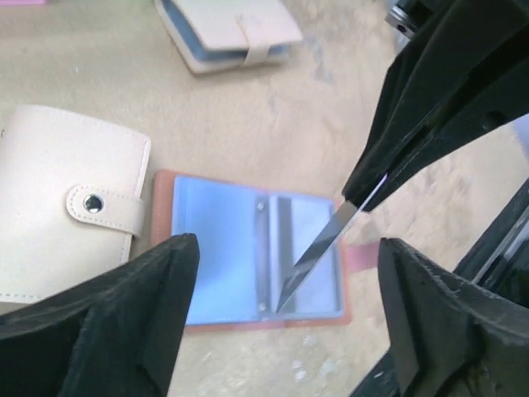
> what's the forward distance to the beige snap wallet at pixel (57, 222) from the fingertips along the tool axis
3.6 cm
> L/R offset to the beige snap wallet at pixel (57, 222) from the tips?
left 12.0 cm
